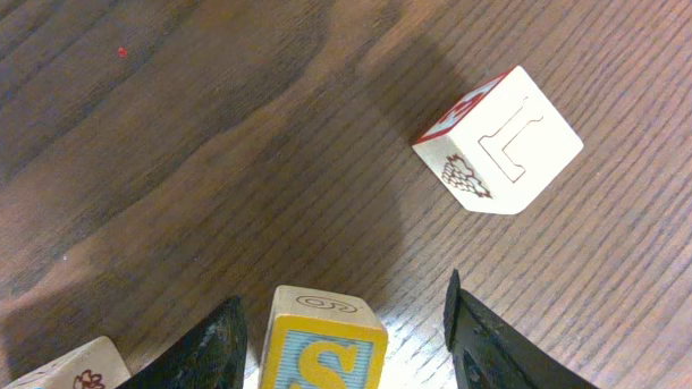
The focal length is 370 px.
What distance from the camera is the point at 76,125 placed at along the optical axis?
0.109 m

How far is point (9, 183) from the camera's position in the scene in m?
0.106

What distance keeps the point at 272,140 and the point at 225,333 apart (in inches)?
2.50

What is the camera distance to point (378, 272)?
0.125 m

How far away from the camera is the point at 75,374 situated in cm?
9.0

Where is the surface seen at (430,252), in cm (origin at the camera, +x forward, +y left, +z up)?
(12.8, -2.9, -2.0)

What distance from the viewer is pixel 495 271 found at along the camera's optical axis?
13.2 centimetres

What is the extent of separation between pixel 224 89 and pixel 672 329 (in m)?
0.189

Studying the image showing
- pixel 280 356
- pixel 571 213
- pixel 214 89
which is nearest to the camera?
pixel 280 356

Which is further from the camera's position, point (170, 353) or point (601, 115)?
point (601, 115)

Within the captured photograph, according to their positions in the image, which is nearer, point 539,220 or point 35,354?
point 35,354

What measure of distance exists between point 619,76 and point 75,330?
20.9 cm

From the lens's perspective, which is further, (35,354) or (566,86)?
(566,86)

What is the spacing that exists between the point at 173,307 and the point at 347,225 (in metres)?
0.061

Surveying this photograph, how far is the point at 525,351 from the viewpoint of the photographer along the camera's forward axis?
65mm

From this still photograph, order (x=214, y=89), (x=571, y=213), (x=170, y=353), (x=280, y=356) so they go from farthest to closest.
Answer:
(x=571, y=213) → (x=214, y=89) → (x=280, y=356) → (x=170, y=353)

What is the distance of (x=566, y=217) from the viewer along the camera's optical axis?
0.451ft

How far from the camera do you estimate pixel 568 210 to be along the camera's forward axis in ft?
0.451

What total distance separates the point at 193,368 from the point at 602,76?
16.6 cm

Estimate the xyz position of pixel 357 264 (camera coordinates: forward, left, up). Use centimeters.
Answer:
(12.3, -0.4, -2.3)

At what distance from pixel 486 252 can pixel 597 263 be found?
0.046 m

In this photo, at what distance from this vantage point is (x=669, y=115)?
0.146 m

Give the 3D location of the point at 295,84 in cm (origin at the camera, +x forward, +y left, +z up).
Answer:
(12.1, 1.7, 3.6)
